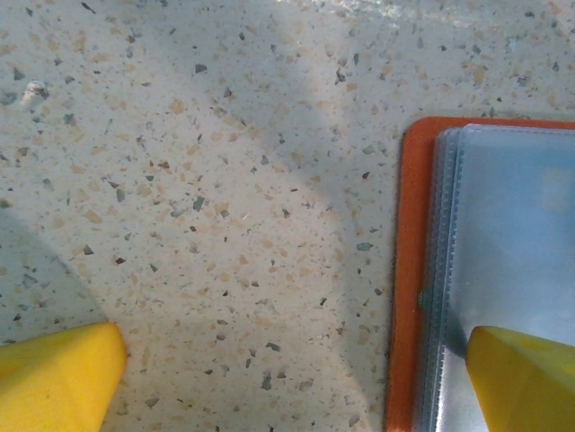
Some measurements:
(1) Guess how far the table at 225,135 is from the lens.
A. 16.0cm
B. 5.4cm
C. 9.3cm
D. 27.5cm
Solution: C
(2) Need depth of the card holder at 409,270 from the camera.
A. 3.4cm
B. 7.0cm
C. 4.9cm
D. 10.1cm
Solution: D
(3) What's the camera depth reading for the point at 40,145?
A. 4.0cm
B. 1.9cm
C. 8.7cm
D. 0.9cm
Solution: C
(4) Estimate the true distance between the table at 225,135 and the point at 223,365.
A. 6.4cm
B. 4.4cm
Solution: A
